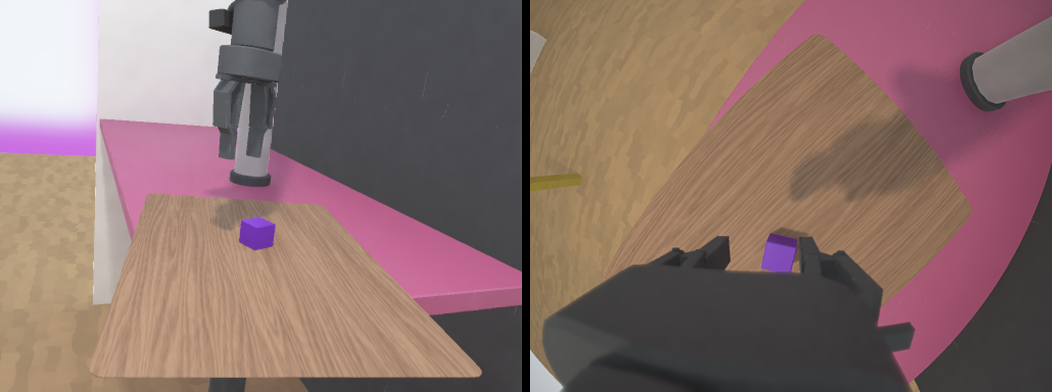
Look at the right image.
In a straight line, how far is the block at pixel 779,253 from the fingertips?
8.8 centimeters.

